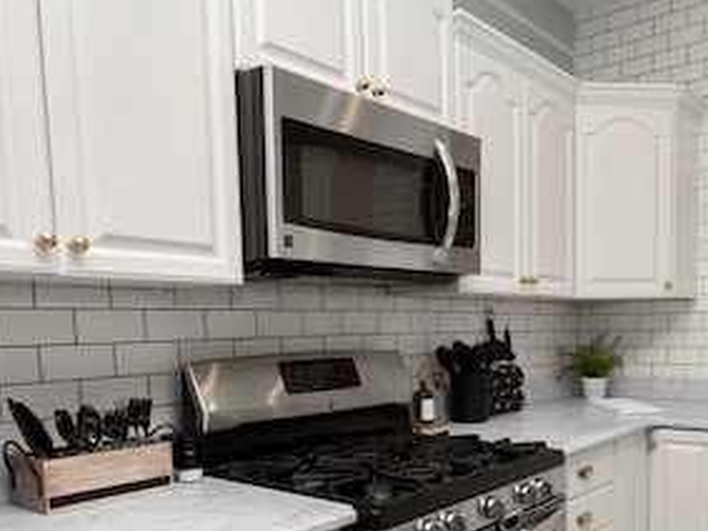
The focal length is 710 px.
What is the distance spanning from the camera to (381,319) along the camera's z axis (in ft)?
8.27

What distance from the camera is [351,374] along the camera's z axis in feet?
7.39

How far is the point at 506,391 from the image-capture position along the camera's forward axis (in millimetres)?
2790

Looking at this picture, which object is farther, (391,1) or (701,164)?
(701,164)

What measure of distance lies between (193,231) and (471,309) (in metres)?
1.49

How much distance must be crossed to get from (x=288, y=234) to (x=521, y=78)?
4.36ft

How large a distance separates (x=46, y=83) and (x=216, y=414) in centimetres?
83

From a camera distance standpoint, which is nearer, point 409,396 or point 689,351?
point 409,396

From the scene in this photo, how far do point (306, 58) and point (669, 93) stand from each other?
1.76 m

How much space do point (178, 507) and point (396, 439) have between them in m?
0.86

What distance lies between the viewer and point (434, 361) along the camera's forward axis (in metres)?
2.69

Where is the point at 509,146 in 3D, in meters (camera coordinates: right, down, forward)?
(0.57, -0.41, 2.59)

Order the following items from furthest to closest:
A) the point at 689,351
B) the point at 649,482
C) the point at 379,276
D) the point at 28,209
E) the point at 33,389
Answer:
1. the point at 689,351
2. the point at 649,482
3. the point at 379,276
4. the point at 33,389
5. the point at 28,209

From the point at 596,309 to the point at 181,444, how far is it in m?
2.28

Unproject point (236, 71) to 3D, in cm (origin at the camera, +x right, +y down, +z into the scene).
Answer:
(-24, -42, 179)

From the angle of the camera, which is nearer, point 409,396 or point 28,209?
point 28,209

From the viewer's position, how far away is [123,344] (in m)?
1.90

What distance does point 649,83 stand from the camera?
10.3 ft

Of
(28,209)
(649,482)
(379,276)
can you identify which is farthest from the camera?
(649,482)

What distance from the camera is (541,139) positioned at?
2.75 meters

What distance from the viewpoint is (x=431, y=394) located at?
99.3 inches

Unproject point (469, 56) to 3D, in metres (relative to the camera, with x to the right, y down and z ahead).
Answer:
(0.39, -0.66, 2.45)

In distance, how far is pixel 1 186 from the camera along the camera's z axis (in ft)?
4.67
